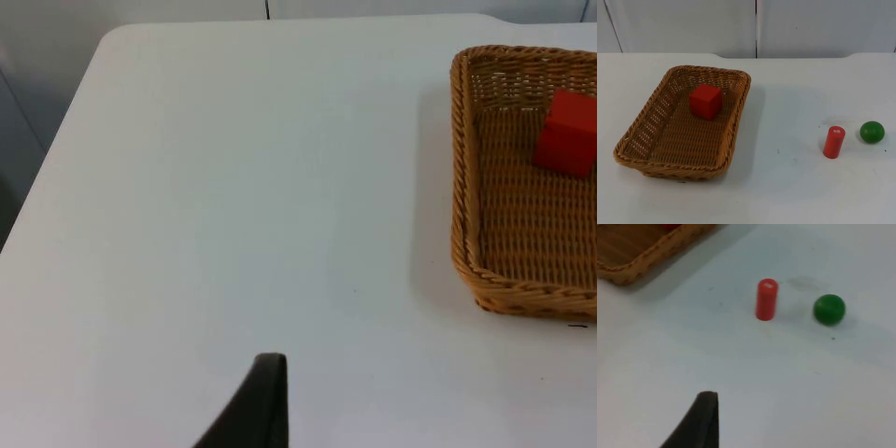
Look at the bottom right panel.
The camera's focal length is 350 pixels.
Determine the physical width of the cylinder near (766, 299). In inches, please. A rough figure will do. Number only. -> 1
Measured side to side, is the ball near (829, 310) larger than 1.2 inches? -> yes
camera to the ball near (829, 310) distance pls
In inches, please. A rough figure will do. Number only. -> 19
